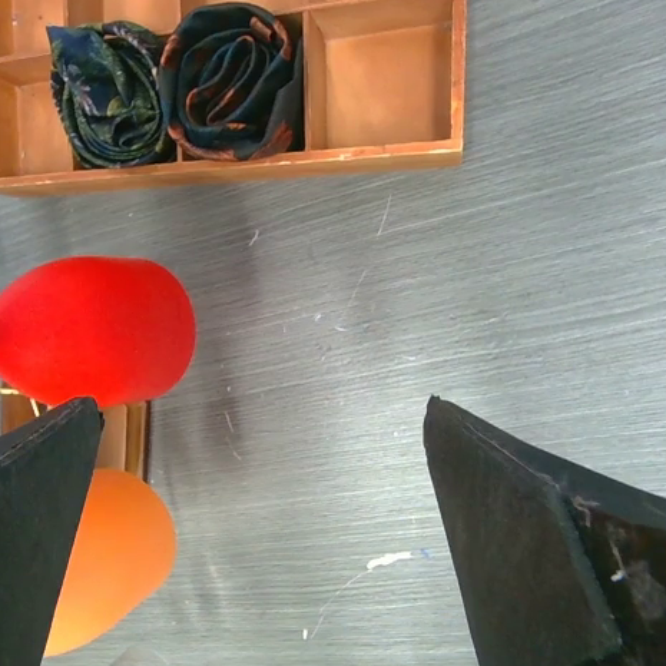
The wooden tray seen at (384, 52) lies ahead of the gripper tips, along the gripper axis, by 290 millimeters.
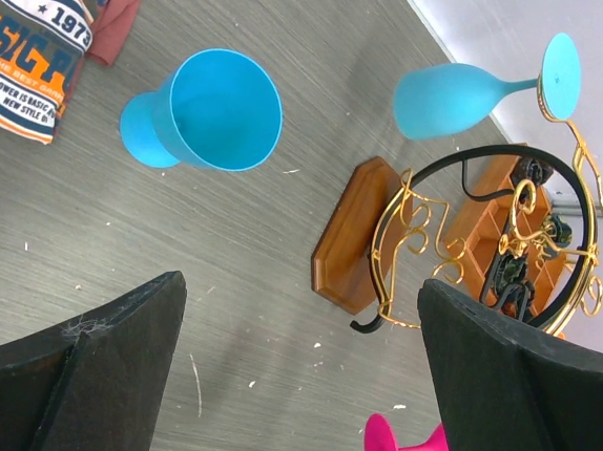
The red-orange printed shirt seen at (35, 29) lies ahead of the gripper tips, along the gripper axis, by 250 millimeters.
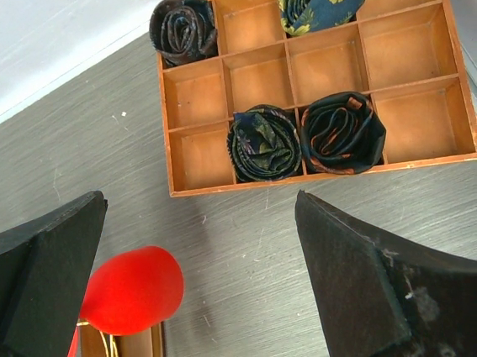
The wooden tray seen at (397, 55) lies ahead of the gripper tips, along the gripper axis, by 269 millimeters.
